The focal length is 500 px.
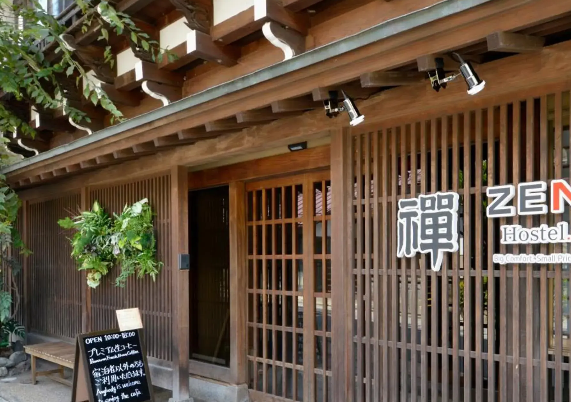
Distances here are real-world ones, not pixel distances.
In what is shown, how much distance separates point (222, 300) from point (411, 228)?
4.04 metres

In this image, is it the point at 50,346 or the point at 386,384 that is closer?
the point at 386,384

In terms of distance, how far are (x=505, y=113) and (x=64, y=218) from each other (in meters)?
7.61

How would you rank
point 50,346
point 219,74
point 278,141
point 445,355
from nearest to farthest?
point 445,355 → point 278,141 → point 219,74 → point 50,346

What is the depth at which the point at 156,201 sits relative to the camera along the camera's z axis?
21.9ft

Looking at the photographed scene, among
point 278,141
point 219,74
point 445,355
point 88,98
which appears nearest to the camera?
point 445,355

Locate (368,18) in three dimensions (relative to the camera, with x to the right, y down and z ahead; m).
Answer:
(0.68, -1.46, 4.06)

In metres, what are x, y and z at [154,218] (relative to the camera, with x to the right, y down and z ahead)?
(-1.63, 0.25, 6.65)

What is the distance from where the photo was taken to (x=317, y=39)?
4.52 meters

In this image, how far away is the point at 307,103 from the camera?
4.24m

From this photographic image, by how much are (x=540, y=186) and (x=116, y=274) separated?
6058mm

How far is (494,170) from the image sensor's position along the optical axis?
3263 mm

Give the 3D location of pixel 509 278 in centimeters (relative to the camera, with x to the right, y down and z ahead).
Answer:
(149, 51, 308)

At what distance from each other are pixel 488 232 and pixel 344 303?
1375 millimetres

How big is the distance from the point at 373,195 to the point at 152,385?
13.1 feet

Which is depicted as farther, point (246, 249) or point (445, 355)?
point (246, 249)

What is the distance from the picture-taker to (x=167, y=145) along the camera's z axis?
5933 mm

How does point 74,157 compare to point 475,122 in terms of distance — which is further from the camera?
point 74,157

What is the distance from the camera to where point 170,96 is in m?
6.04

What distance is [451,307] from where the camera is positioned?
366 cm

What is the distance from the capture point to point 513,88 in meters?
3.10

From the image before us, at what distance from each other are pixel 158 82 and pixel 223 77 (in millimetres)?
848

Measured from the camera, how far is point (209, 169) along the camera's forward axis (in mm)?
6925
